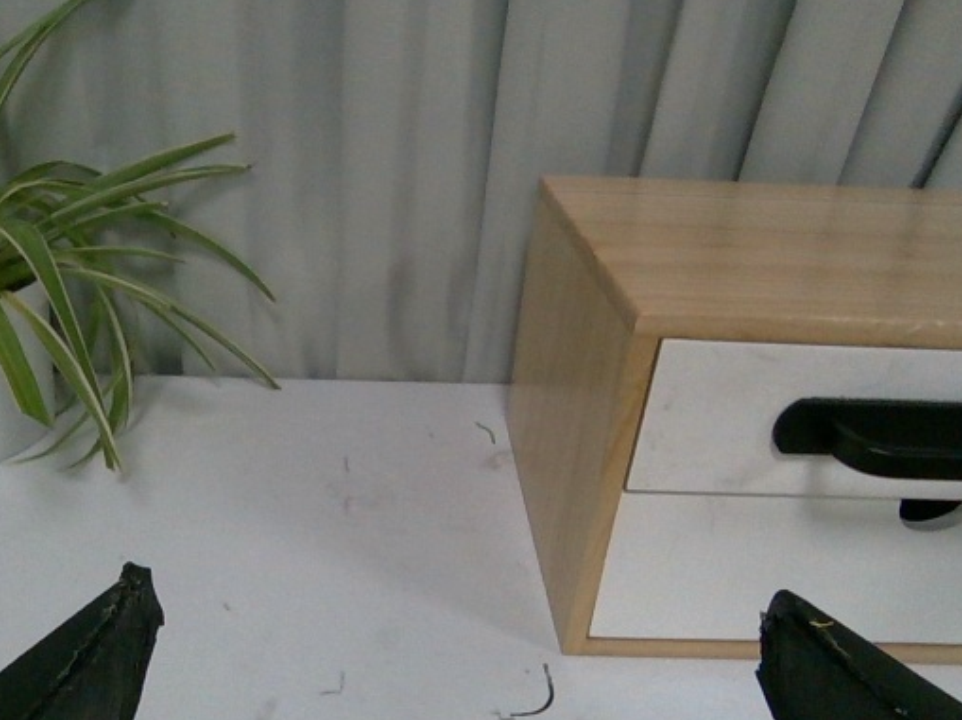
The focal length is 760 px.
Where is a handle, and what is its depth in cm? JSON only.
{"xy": [915, 441], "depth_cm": 32.4}
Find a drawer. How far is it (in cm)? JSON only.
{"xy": [717, 394], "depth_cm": 33.4}
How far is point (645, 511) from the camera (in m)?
0.368
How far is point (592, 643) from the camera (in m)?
0.423
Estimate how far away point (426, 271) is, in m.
0.648
